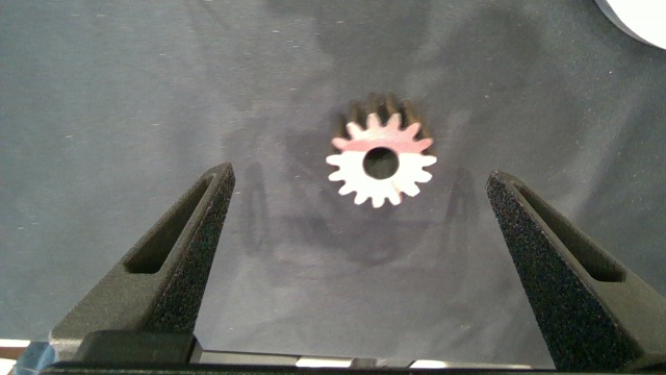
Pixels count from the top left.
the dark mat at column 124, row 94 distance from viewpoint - 145 mm.
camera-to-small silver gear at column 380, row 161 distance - 139 mm.
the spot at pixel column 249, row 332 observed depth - 241 mm.
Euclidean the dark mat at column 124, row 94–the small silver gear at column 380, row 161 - 114 mm.
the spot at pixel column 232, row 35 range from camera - 131 mm.
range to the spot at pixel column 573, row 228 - 92 mm.
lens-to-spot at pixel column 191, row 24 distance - 129 mm.
